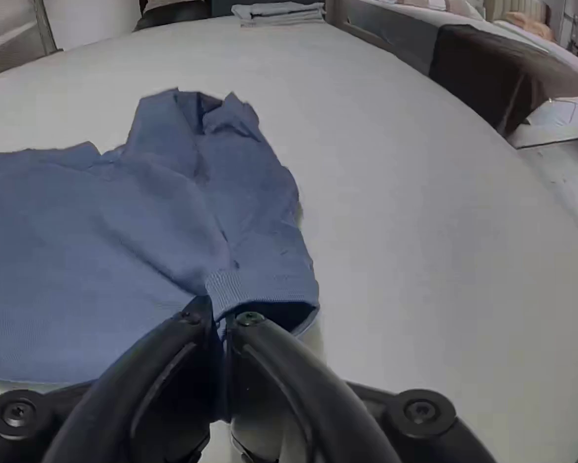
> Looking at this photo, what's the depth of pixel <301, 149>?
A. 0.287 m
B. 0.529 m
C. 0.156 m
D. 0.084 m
A
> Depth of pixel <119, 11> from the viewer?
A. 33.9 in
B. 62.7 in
B
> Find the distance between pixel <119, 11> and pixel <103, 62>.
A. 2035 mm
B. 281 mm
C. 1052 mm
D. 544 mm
A
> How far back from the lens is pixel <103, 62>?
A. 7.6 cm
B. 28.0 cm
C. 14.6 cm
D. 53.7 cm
D
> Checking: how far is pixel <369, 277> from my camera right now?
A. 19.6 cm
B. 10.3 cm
A
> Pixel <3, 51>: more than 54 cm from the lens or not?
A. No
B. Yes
B
